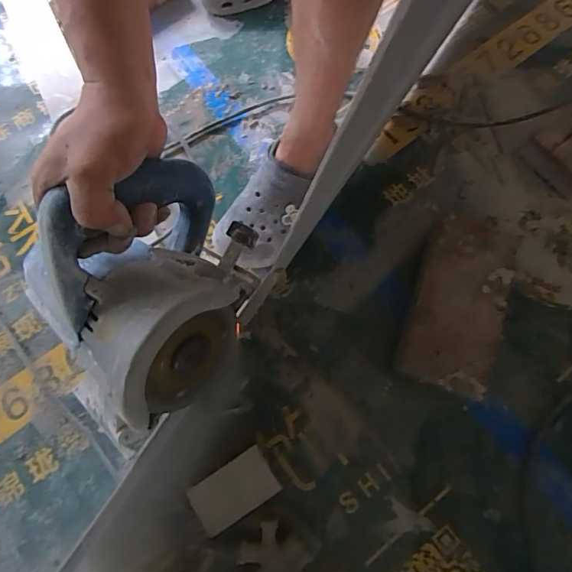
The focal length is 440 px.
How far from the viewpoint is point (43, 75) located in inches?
28.03

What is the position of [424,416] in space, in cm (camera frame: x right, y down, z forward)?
(17.4, 16.0, 58.7)

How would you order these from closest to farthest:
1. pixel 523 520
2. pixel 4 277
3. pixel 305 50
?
pixel 305 50 → pixel 523 520 → pixel 4 277

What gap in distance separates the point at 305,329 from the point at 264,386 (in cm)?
9.2

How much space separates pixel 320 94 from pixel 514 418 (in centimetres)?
46.7

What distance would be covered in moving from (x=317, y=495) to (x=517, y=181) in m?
0.52

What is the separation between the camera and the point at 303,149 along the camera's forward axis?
556 millimetres

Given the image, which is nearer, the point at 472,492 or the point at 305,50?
the point at 305,50

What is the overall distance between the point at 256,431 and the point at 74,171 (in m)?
0.42

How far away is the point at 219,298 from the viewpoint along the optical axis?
1.088ft

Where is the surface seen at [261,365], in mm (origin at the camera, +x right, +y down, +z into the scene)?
(-34, 102, 611)

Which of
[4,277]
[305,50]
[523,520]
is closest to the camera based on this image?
[305,50]

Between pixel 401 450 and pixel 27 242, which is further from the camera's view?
pixel 27 242

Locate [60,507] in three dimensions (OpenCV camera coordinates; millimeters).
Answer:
(-281, 269, 573)

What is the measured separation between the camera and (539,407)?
1.935 ft

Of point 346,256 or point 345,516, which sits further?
point 346,256

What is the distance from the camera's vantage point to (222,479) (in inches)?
22.32

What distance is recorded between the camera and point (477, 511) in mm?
566

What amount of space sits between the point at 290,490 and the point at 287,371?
0.456 feet

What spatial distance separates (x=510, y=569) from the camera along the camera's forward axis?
55.2 centimetres

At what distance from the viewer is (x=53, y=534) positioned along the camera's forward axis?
564 millimetres

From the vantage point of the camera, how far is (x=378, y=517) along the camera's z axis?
56.8cm

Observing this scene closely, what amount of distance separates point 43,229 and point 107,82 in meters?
0.10
